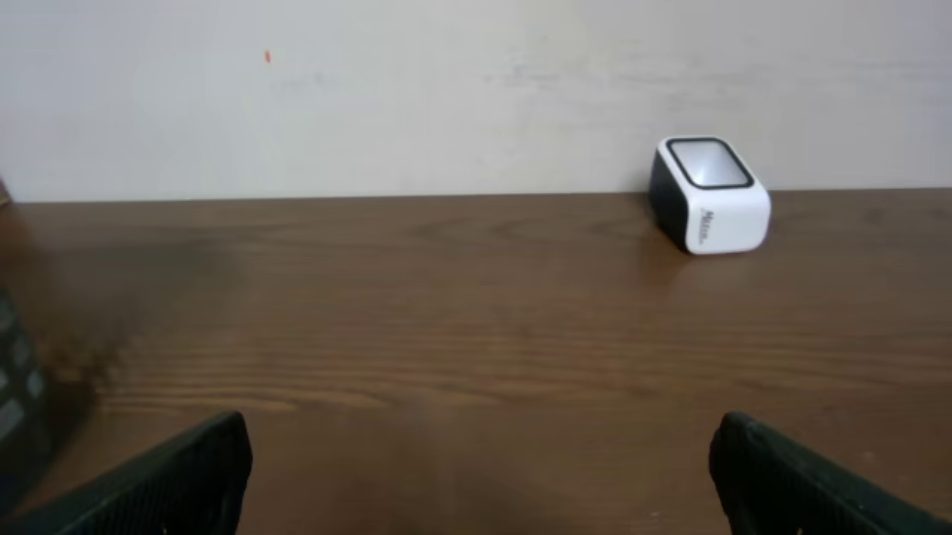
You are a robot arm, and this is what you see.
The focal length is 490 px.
From the image, the width of the white box-shaped barcode scanner @ (708, 198) is estimated at 0.117m.
The distance between the lens and the white box-shaped barcode scanner @ (708, 198) is 0.451m.
